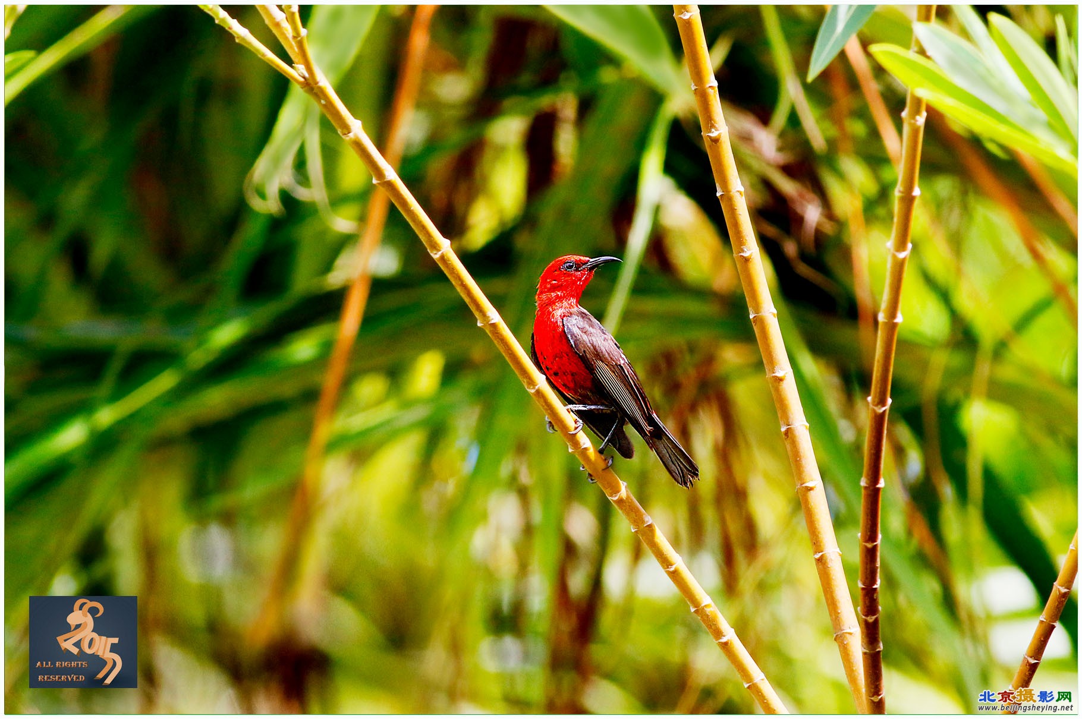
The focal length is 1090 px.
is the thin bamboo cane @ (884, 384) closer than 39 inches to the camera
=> Yes.
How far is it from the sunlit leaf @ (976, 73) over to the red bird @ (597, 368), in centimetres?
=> Around 18.1 centimetres.
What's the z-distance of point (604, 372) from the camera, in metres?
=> Around 0.428 metres.
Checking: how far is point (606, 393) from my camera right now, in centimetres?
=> Around 42.8 centimetres.
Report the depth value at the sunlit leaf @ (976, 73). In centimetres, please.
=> Around 41.1 centimetres.
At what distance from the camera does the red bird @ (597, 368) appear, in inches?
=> Around 16.9 inches.
